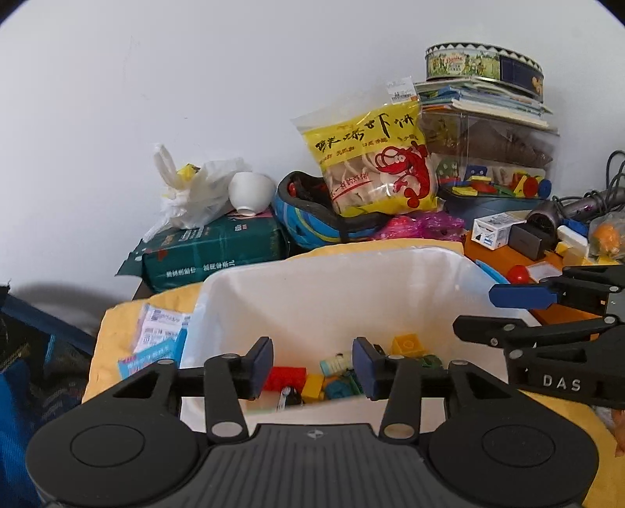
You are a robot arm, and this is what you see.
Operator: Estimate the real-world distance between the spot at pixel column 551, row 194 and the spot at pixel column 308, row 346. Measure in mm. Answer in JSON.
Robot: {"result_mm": 614}
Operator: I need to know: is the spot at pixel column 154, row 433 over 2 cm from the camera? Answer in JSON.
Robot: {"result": true}
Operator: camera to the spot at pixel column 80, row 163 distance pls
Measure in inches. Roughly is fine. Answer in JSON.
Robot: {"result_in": 20}
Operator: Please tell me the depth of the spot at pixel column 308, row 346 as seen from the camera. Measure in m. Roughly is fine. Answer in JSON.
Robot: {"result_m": 0.34}
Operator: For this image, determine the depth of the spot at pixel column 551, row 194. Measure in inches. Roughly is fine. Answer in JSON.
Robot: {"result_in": 18}
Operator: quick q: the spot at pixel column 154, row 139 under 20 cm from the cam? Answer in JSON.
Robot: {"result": false}
